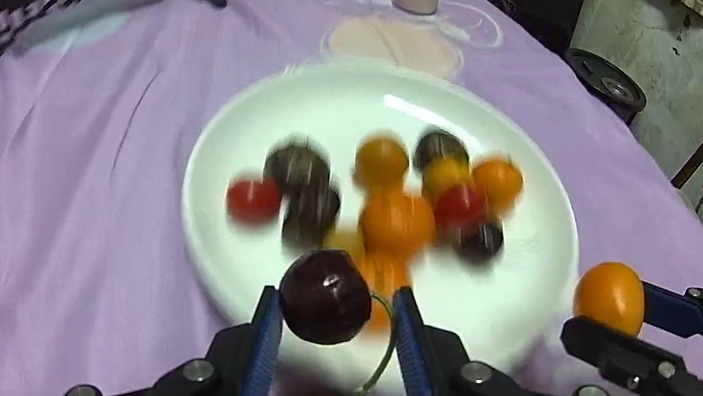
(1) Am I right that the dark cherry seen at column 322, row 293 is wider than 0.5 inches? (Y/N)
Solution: Y
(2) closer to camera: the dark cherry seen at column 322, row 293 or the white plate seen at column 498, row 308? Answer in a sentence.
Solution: When the dark cherry seen at column 322, row 293 and the white plate seen at column 498, row 308 are compared by distance to the camera, the closer is the dark cherry.
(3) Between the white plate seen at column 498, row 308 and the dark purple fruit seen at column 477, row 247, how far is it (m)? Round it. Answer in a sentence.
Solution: The real-world distance between the dark purple fruit seen at column 477, row 247 and the white plate seen at column 498, row 308 is approximately 0.04 meters.
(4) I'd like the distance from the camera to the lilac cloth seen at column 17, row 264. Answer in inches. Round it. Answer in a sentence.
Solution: The distance between the lens and the lilac cloth seen at column 17, row 264 is 8 inches.
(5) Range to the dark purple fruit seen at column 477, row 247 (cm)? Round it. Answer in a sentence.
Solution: From the lens, the dark purple fruit seen at column 477, row 247 is about 23 centimeters away.
